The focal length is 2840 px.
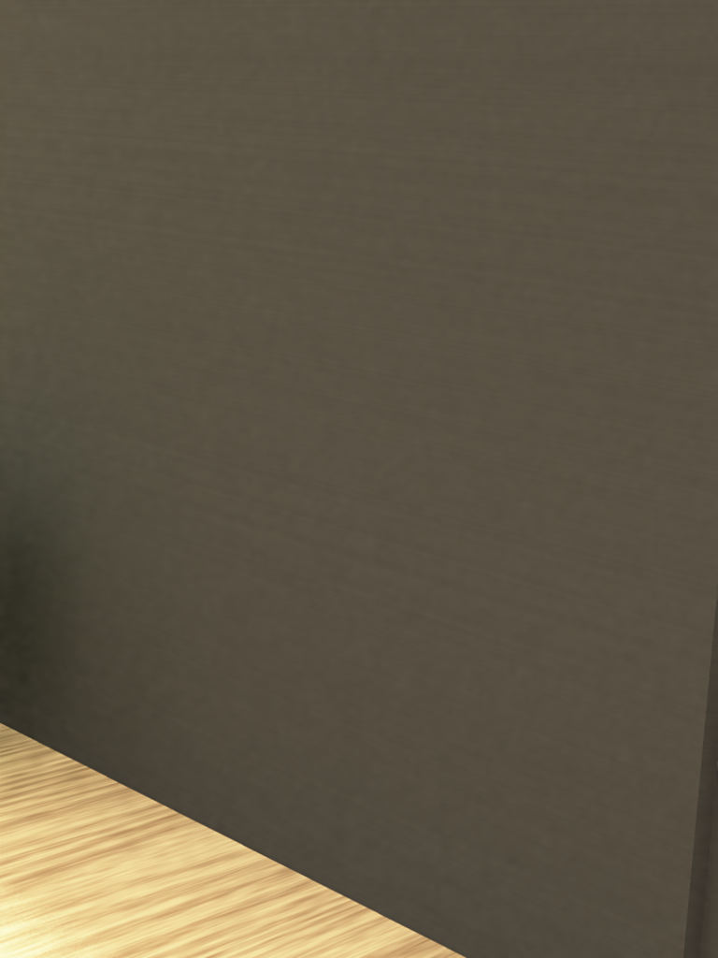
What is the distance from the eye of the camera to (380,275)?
1.842 feet

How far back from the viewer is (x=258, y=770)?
601 millimetres

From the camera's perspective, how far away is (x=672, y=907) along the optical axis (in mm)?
481

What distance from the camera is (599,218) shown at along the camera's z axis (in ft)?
1.640

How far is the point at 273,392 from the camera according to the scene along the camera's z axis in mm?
597

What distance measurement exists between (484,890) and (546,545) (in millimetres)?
67

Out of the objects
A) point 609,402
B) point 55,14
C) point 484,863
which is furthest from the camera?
point 55,14

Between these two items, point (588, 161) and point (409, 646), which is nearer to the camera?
point (588, 161)

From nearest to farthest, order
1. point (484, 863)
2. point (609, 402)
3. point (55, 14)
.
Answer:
1. point (609, 402)
2. point (484, 863)
3. point (55, 14)

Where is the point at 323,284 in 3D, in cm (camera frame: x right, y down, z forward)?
(-0.7, -4.0, 58.0)

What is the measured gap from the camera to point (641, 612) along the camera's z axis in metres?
0.489

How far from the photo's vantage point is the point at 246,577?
0.606 metres

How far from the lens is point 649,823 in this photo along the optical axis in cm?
48.7

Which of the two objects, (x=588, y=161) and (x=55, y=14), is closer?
(x=588, y=161)

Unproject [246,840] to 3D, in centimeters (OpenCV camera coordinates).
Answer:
(-2.4, 7.7, 60.6)

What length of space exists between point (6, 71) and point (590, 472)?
10.51 inches

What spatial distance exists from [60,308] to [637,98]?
0.229 metres

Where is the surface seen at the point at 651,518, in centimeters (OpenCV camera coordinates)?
(5.0, 0.7, 48.7)

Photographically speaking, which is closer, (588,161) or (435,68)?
(588,161)

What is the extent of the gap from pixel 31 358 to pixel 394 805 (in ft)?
0.629

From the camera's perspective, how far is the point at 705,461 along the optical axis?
0.474 meters

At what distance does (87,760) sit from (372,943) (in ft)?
0.490
